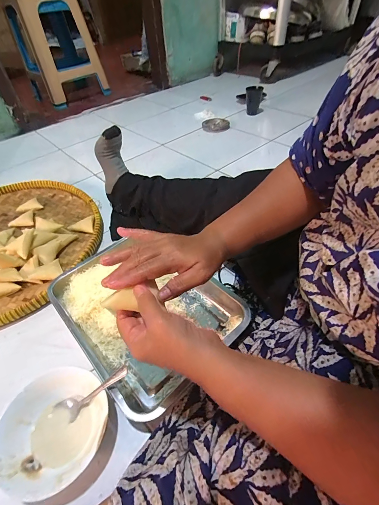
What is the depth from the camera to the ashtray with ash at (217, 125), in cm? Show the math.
Edge pixels: (201, 125), (229, 125)
Actual span parallel to the image plane ≈ 12.2 cm
Span in the image = 229 - 201 = 28 px
Focal length ≈ 260 px
Distance = focal length × actual span / span in the image = 260 × 12.2 / 28 = 113.3 cm
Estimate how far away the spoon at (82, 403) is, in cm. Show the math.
Edge pixels: (68, 419), (127, 367)
Actual span parallel to the image plane ≈ 11.3 cm
Span in the image = √((127 - 68)² + (419 - 367)²) = 79 px
Distance = focal length × actual span / span in the image = 260 × 11.3 / 79 = 37.2 cm
